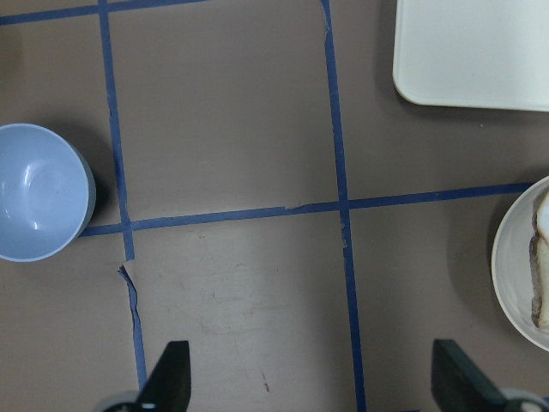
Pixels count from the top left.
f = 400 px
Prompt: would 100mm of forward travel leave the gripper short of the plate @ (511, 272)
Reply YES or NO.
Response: YES.

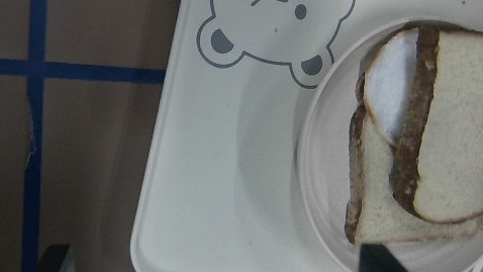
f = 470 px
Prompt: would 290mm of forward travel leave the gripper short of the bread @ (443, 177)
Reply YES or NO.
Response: NO.

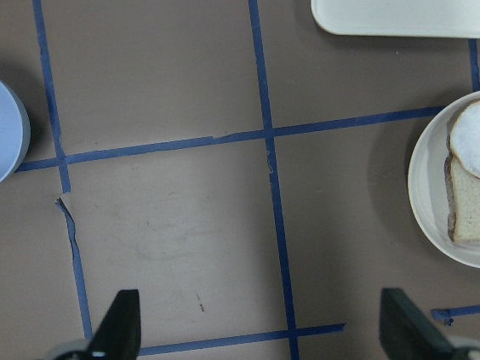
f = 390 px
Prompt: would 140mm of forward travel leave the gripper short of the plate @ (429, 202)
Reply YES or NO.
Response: YES.

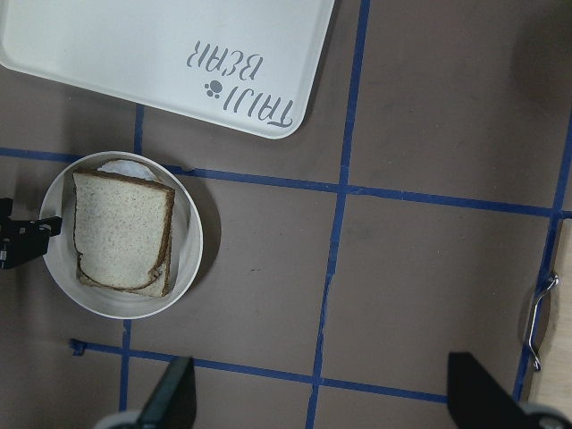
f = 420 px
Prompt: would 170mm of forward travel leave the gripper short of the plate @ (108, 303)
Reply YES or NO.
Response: YES.

